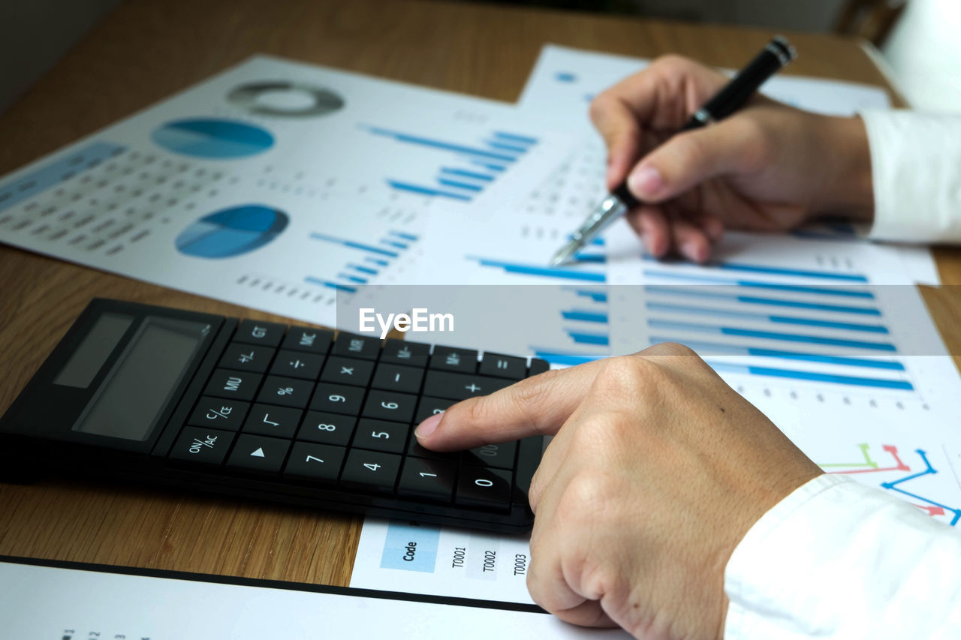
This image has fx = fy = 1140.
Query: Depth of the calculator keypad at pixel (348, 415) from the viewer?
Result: Roughly 35.8 centimetres.
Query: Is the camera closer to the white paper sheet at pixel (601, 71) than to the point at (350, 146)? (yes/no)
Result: No.
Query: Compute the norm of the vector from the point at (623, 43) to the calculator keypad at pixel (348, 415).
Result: Roughly 35.0 centimetres.
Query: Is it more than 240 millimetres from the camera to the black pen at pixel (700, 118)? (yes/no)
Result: Yes.
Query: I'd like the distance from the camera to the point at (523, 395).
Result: Roughly 34.8 centimetres.
